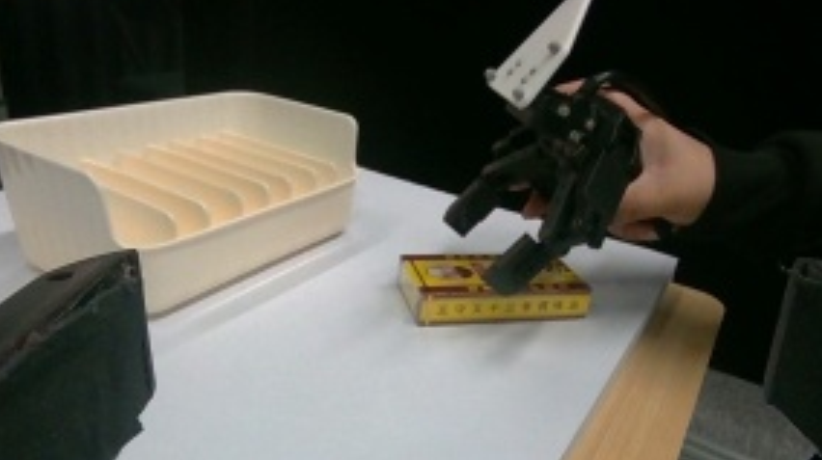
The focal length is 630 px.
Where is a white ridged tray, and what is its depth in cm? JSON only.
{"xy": [206, 180], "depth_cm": 42.2}
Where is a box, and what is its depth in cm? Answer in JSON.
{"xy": [447, 293], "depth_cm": 39.7}
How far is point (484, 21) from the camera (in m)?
1.294
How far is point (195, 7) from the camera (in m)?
1.589
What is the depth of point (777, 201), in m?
0.382
